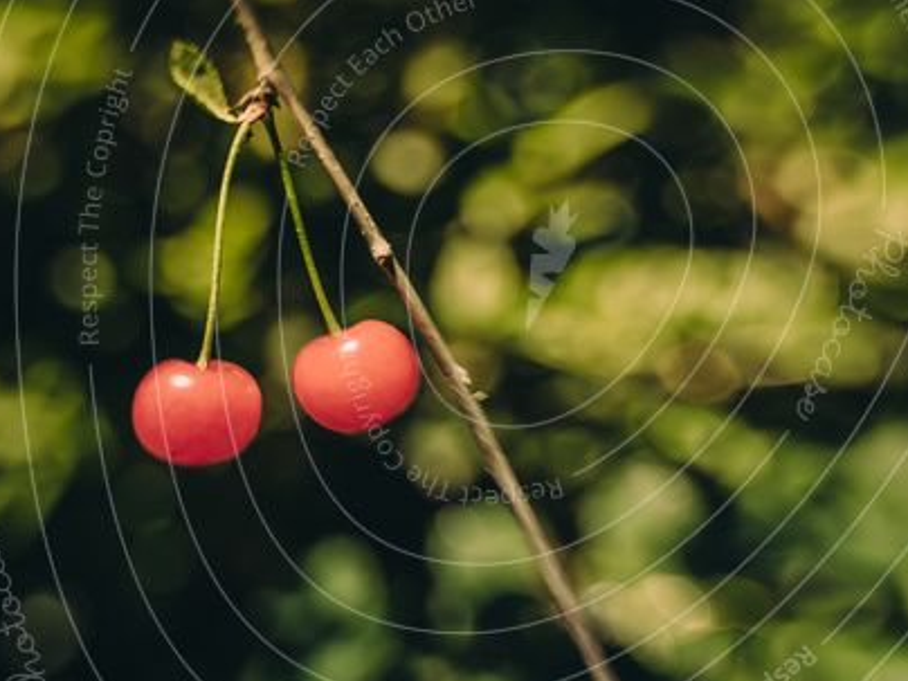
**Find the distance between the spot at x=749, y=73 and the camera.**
The camera is 39.0 centimetres from the spot at x=749, y=73.

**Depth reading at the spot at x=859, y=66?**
About 38.9 centimetres.

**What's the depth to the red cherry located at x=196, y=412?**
37.3 centimetres or so.

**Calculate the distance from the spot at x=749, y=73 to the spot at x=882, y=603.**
The distance is about 9.6 centimetres.

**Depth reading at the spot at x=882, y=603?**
Around 40.3 centimetres.

